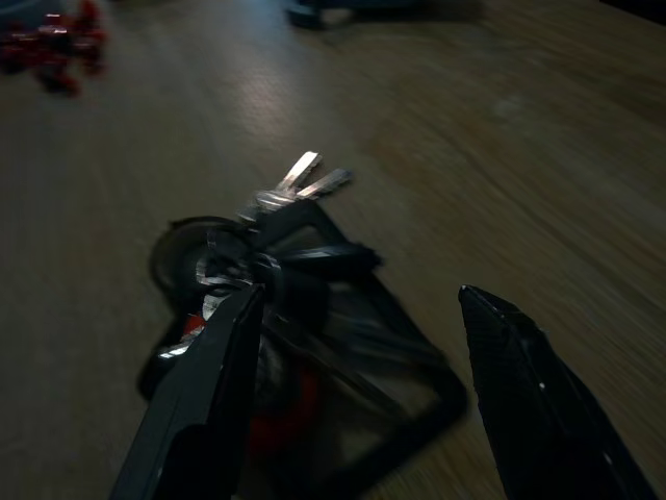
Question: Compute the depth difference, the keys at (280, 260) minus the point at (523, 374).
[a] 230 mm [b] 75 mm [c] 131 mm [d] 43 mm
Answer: b

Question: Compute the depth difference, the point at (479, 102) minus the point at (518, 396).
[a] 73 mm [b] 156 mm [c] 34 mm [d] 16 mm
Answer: b

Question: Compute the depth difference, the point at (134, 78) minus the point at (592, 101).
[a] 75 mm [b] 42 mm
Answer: a

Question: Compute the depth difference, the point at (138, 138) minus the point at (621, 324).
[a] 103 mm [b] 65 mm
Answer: a

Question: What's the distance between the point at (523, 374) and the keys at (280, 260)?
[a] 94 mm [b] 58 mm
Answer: a

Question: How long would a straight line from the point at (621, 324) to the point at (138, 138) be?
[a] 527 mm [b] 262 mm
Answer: b

